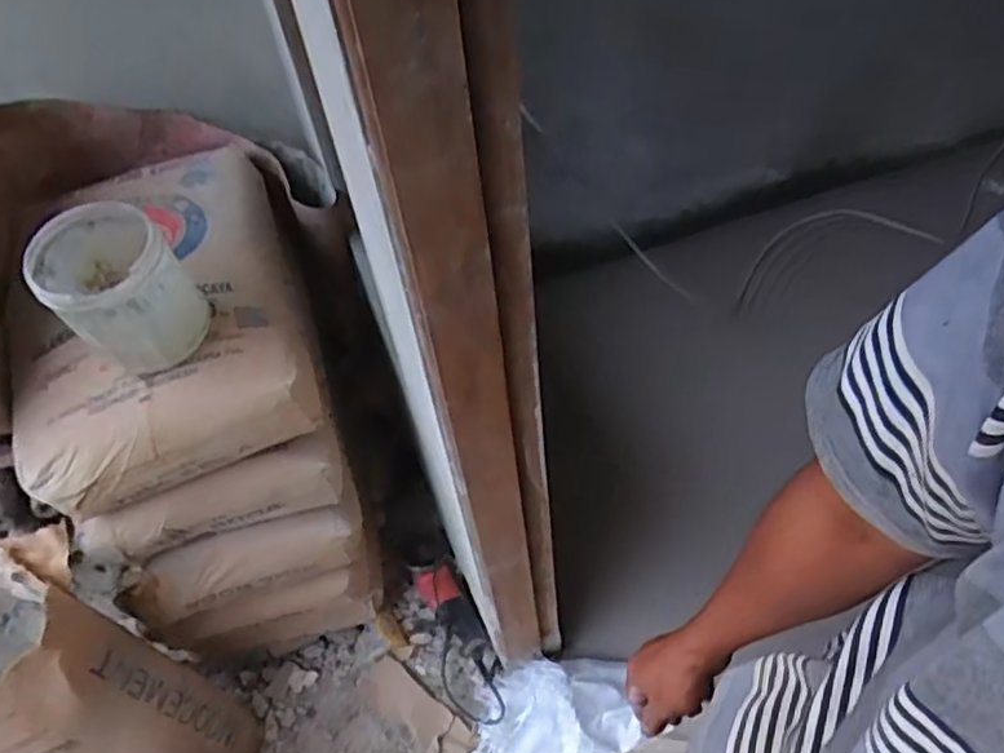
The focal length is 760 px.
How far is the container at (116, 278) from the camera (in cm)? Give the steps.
Endpoints: (52, 218), (191, 357)
Real size ≈ 22.9 cm
Size in the image = sqrt((191 - 52)^2 + (357 - 218)^2) = 197 px
Depth = focal length * real size / size in the image = 760 * 22.9 / 197 = 88.3 cm
